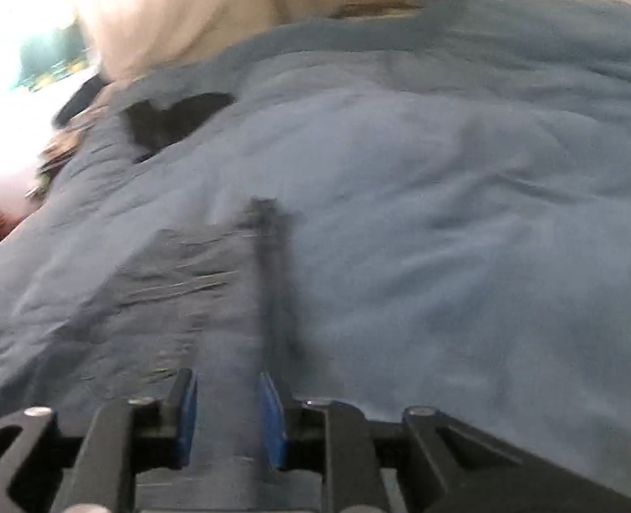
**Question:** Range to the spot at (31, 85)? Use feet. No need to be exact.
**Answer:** Somewhere near 6 ft.

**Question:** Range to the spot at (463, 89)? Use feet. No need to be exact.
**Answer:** Somewhere near 3 ft.

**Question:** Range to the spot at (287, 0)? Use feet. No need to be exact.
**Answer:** Somewhere near 6 ft.

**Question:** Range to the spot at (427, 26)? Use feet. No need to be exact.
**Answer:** Somewhere near 5 ft.

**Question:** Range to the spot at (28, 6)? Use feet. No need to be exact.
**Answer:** Somewhere near 6 ft.

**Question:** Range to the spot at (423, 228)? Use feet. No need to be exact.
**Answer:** Somewhere near 1 ft.

